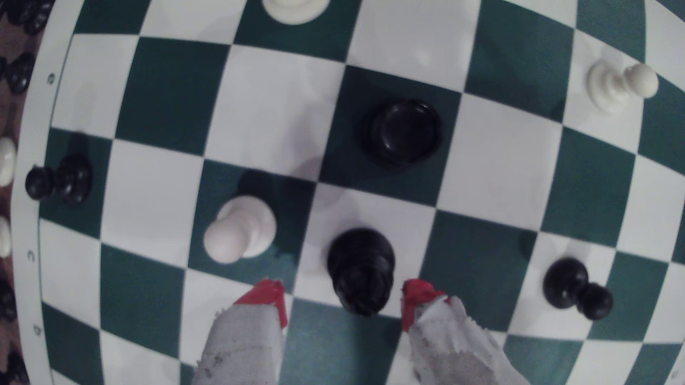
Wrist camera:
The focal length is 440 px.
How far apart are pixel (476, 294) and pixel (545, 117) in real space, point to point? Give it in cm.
roughly 6.3 cm
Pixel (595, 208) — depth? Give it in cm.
About 13.6 cm.
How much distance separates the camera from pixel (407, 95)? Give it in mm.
About 129 mm from the camera.
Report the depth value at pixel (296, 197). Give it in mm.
Its depth is about 132 mm.
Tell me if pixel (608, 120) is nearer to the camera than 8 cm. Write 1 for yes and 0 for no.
0
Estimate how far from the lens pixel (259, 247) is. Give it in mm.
That's 127 mm.
